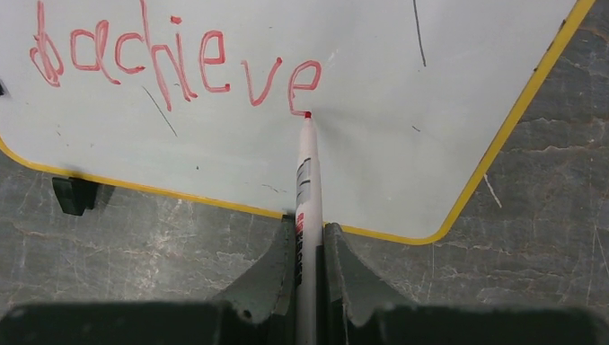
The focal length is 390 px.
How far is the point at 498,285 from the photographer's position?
0.923 ft

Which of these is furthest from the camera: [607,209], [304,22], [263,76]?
[607,209]

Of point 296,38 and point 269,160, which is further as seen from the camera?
point 269,160

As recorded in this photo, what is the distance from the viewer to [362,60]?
0.178 m

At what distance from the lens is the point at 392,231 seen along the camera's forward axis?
0.852ft

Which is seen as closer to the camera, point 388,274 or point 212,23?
point 212,23

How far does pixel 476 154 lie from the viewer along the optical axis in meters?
0.203

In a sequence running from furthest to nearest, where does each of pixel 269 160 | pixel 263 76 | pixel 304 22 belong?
pixel 269 160
pixel 263 76
pixel 304 22

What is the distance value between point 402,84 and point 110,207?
22.8 centimetres

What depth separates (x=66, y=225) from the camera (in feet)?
0.948

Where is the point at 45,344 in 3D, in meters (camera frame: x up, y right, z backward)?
(-0.014, -0.022, -0.032)

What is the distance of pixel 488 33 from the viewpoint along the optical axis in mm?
159

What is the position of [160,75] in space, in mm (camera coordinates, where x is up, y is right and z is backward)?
(49, -73, -202)

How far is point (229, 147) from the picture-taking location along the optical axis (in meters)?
0.230

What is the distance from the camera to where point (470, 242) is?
28.3cm

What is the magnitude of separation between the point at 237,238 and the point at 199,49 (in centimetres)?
14.6

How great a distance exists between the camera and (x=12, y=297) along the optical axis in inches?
11.29

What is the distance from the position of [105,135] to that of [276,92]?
115mm

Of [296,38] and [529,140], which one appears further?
[529,140]

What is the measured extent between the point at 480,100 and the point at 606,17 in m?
0.203

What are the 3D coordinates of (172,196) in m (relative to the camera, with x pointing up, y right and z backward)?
(-0.017, -0.091, -0.271)

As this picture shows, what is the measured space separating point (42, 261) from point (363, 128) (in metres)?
0.255

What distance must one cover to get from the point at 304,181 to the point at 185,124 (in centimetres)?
9.8
